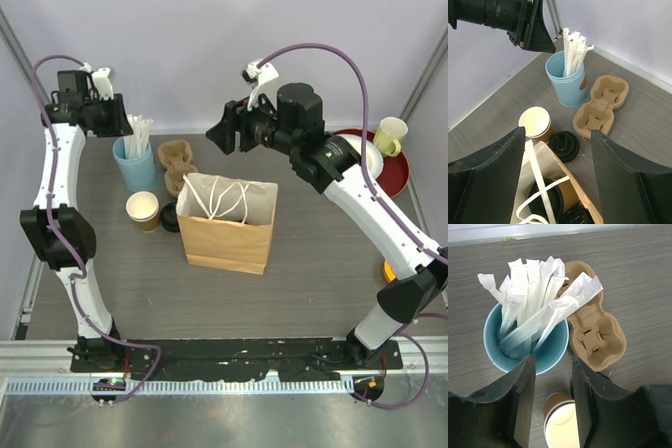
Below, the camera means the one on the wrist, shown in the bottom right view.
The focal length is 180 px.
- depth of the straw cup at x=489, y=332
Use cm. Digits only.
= 22.8
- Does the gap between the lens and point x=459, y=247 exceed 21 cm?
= yes
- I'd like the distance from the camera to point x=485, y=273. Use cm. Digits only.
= 35.9
